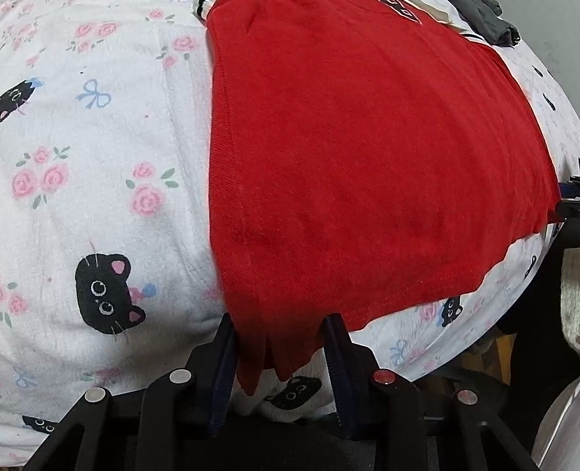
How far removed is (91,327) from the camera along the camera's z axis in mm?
84

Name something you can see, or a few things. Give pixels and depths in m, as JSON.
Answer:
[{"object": "shirt", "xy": [362, 158], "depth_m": 0.107}, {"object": "bed", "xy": [57, 193], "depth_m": 0.081}]

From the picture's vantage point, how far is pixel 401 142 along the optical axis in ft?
0.37

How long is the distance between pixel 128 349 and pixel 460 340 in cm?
25.3

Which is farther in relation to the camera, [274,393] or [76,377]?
[274,393]

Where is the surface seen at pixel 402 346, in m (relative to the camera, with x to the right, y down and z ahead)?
(0.070, 0.068, 0.159)

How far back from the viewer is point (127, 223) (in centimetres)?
8.9

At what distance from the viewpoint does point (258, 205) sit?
0.305 feet

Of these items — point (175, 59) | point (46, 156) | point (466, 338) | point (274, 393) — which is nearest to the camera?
point (46, 156)

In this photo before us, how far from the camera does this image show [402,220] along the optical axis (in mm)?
114

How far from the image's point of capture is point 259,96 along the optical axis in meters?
0.10

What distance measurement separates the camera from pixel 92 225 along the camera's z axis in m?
0.09

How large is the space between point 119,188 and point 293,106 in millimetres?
71

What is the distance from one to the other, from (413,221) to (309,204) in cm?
5.0

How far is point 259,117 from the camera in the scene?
9.6 centimetres

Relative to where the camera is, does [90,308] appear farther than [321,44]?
No

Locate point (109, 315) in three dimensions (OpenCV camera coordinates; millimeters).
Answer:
(-66, 29, 87)

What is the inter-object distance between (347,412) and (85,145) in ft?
0.42
